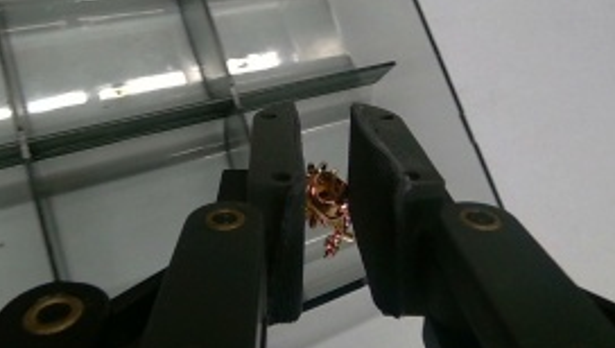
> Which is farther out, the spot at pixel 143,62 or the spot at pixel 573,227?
The spot at pixel 573,227.
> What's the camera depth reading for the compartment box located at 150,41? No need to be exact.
16 cm.
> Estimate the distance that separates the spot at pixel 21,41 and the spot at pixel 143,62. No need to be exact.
4 cm.
